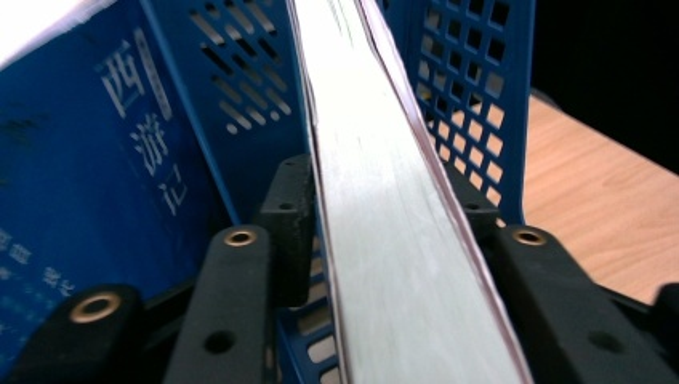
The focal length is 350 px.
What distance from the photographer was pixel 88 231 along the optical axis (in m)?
0.12

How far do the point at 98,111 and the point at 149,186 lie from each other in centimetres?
4.6

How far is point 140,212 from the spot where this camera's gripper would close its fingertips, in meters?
0.11

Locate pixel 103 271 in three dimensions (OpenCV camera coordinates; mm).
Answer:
(-85, 29, 125)

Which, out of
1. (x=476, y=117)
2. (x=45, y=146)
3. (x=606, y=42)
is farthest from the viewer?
(x=606, y=42)

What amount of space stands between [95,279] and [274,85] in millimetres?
158

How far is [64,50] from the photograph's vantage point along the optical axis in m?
0.11

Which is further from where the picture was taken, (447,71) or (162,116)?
(447,71)

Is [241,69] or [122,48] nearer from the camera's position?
[122,48]

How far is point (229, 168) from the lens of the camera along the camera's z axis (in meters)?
0.26

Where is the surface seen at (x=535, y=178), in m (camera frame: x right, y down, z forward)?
(0.226, -0.015, 0.394)

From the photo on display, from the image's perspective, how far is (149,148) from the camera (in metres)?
0.17

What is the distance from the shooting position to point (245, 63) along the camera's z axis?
0.22m

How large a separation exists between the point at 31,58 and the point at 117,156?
0.05 meters

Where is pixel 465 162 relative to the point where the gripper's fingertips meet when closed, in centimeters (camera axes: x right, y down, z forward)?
(8.2, -2.8, 14.1)

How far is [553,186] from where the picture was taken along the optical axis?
1.257 feet

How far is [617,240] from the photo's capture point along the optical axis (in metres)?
0.33

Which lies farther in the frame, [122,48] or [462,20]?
[462,20]

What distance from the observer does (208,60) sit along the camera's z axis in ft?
0.68

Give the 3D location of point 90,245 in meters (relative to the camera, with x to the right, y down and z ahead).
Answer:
(-0.086, 0.019, 0.120)

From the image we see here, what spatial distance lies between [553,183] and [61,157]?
431mm

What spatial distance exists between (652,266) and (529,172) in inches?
5.58

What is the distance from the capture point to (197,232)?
22.0 cm

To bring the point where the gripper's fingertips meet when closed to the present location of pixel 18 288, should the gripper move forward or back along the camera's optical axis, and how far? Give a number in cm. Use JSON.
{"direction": "back", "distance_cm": 2.2}

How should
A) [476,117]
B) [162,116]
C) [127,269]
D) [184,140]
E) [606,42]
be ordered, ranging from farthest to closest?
1. [606,42]
2. [476,117]
3. [184,140]
4. [162,116]
5. [127,269]

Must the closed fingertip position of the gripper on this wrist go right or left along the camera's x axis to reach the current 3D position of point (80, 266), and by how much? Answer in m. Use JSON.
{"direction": "left", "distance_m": 0.096}
